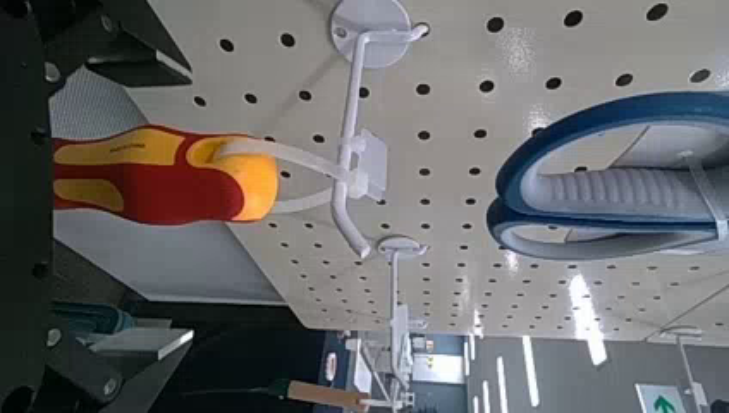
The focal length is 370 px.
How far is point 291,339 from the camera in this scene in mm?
1420

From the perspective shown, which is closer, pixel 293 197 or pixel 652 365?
pixel 293 197

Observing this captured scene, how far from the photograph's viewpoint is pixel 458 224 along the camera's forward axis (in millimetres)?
262

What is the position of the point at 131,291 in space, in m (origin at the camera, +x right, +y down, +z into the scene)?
(-0.337, 0.116, 0.531)

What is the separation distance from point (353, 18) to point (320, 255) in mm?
208

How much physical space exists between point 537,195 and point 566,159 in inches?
4.98

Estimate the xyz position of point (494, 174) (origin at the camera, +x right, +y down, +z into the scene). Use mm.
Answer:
(74, -21, 217)

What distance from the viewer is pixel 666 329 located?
0.386 meters

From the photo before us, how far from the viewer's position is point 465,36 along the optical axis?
0.152 meters

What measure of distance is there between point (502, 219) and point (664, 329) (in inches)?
16.17

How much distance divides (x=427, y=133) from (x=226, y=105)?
0.348ft

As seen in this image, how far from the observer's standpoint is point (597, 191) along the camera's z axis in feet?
0.308

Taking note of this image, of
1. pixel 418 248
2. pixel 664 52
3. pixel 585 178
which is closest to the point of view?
pixel 585 178

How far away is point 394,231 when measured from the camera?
277 millimetres

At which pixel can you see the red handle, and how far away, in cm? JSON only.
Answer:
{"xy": [147, 176], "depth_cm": 10.4}

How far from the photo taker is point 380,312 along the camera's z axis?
417 millimetres

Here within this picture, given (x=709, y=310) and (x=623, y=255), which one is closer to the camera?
(x=623, y=255)

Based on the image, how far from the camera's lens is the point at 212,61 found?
0.569 feet
